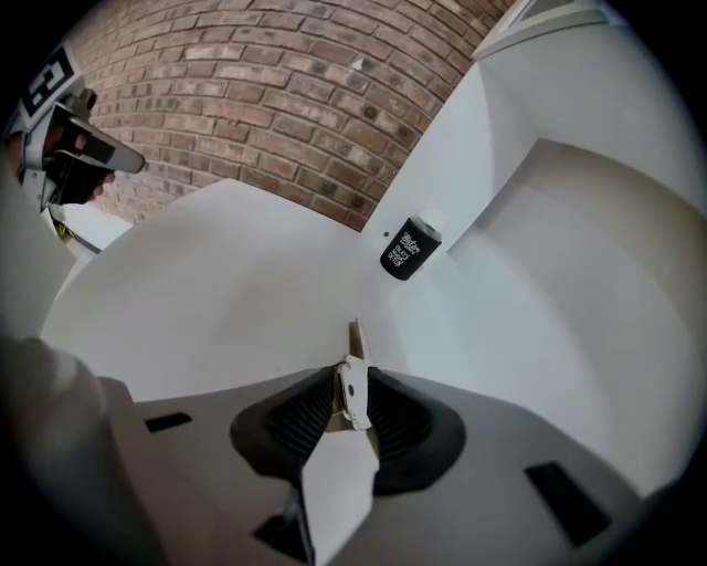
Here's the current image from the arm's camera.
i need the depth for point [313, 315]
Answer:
7.3 inches
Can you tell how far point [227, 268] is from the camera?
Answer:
6.5 inches
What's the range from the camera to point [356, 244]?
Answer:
14.0 inches
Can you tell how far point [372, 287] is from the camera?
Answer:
10.9 inches
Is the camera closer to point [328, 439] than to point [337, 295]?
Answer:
Yes
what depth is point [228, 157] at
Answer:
13.7 inches
